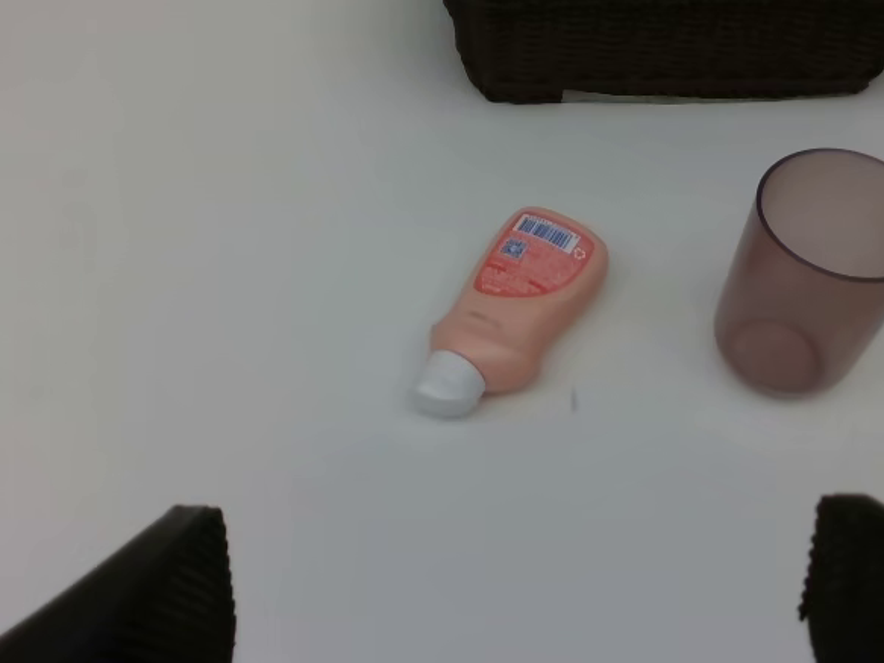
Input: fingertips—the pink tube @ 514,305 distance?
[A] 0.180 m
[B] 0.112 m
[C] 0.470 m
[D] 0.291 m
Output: [D]
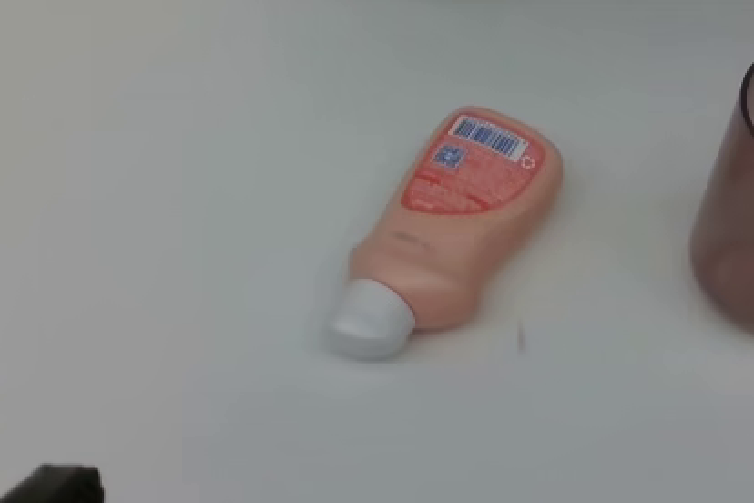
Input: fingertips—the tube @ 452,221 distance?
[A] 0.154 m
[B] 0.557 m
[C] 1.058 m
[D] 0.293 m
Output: [D]
